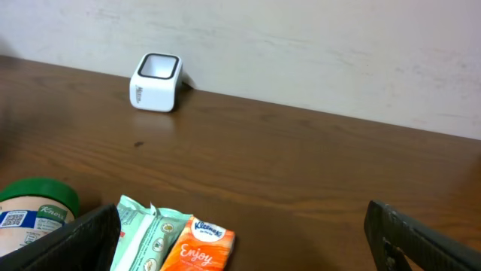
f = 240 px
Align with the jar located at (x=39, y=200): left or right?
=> Left
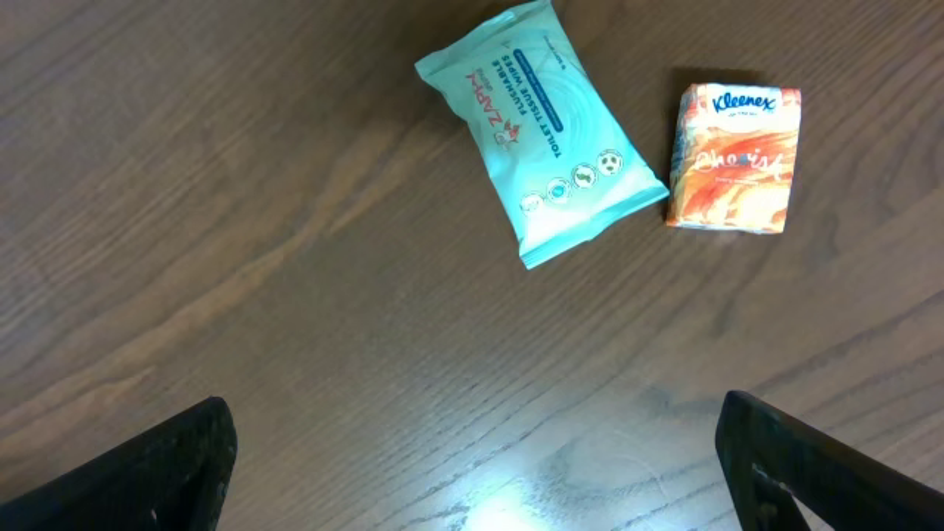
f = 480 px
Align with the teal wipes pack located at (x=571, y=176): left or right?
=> Right
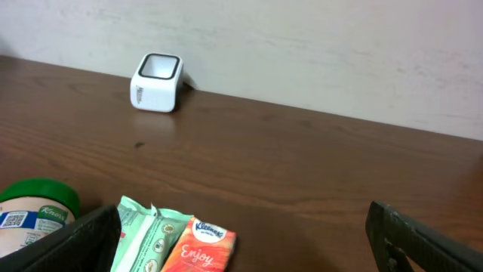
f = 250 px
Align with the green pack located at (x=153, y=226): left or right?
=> Left
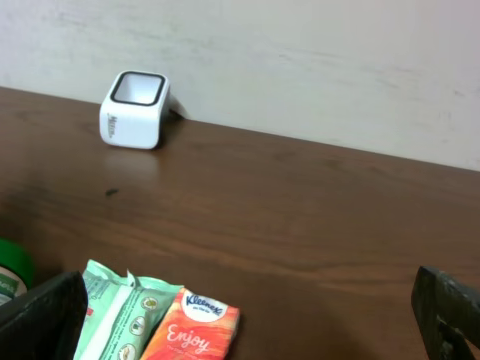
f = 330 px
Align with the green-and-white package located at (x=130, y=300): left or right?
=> Left
